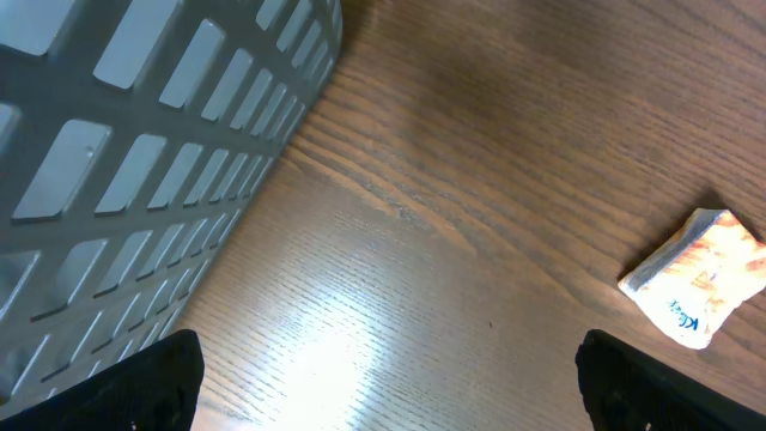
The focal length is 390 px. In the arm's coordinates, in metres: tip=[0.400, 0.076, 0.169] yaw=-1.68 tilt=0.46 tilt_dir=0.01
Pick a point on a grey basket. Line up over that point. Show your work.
Grey basket: pixel (160, 89)
Spot straight below the gripper: (399, 263)
Gap right in the picture: about -0.060 m
Gap up in the picture: about 0.067 m
Picture right, in the arm's axes = (cos(yaw), sin(yaw)) = (cos(-1.68), sin(-1.68)) = (-0.109, -0.994)
Picture up, in the arm's axes = (-sin(yaw), cos(yaw)) = (0.994, -0.109)
Move = gap right * picture right + gap up * picture up = -0.060 * (-0.109, -0.994) + 0.067 * (0.994, -0.109) = (0.073, 0.052) m
Goal = tip + move = (0.400, 0.076) + (0.073, 0.052) = (0.473, 0.128) m
Distance to move = sqrt(0.073^2 + 0.052^2) = 0.090 m
Already lined up (within 0.02 m)? 0.090 >= 0.02, so no
